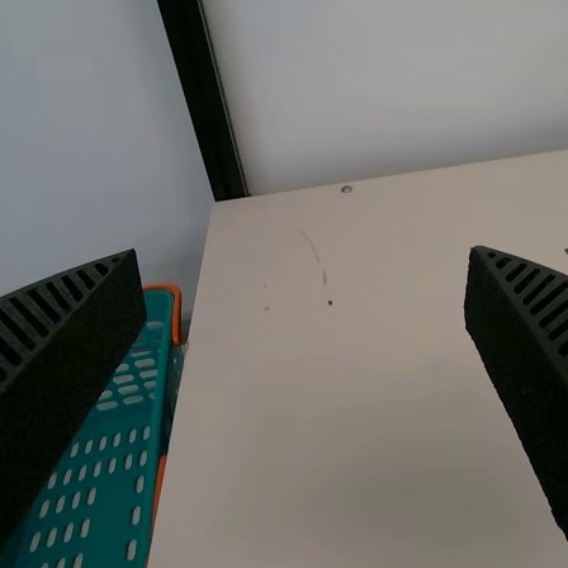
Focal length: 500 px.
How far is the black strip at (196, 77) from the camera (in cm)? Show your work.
Physical span ≈ 4.0 cm
Edge pixels: (181, 82), (216, 72)
Apparent span = √((216 - 181)² + (82 - 72)²) = 36 px
Distance from the camera = focal length × physical span / apparent span = 500 × 4.0 / 36 = 55.6 cm
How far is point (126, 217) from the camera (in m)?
0.682
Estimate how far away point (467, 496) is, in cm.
30.1
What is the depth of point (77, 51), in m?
0.556
